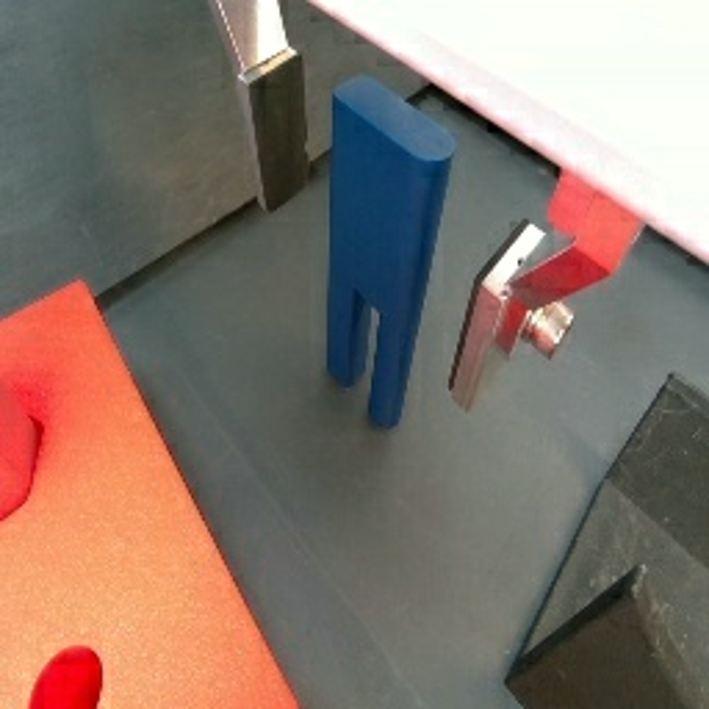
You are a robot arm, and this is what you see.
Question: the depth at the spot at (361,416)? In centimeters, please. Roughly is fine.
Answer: The spot at (361,416) sits 19 centimeters from the camera.

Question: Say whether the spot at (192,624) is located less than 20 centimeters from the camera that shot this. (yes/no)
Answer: yes

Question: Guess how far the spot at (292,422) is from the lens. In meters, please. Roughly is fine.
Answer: The distance from the camera to the spot at (292,422) is 0.19 meters.

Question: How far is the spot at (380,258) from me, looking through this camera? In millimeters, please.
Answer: The spot at (380,258) sits 141 millimeters from the camera.

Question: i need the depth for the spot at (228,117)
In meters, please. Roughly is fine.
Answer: Along the camera's viewing axis, the spot at (228,117) is 0.24 meters out.

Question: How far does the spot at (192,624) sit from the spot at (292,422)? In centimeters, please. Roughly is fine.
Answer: The segment joining the spot at (292,422) and the spot at (192,624) has a length of 9 centimeters.

